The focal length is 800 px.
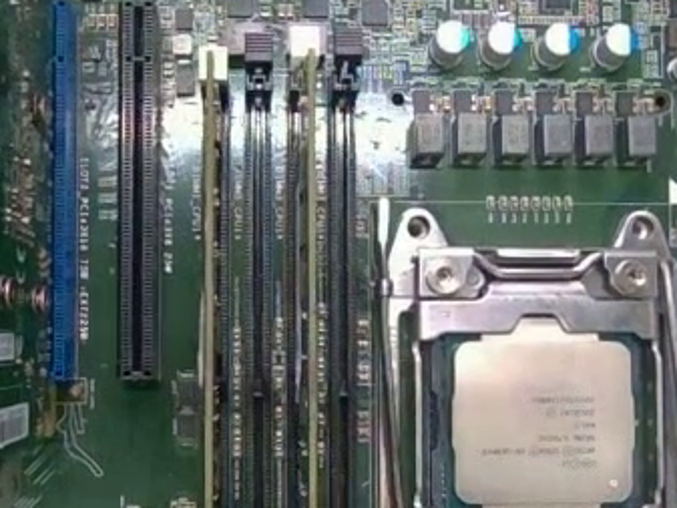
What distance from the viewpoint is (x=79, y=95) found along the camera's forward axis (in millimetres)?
195

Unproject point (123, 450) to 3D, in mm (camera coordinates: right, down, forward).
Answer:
(-52, 47, 186)

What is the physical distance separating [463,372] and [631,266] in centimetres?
4.8

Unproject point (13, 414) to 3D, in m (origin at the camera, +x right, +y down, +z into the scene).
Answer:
(-0.063, 0.031, 0.148)

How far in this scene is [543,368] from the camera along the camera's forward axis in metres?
0.191

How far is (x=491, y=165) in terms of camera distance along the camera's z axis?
20.3cm

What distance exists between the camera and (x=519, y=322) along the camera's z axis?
0.634 feet

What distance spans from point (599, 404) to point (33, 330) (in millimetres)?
131

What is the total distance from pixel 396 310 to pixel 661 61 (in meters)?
0.093

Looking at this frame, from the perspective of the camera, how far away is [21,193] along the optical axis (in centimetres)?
15.6

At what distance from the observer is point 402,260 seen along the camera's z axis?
19.7 cm

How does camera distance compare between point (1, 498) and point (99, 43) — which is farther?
point (99, 43)

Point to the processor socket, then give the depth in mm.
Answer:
(539, 420), 189 mm

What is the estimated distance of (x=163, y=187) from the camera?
194mm

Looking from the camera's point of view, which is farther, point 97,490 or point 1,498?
point 97,490

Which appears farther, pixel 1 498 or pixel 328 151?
pixel 328 151

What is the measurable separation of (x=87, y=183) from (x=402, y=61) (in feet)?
0.274

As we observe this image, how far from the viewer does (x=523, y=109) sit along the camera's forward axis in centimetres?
20.5
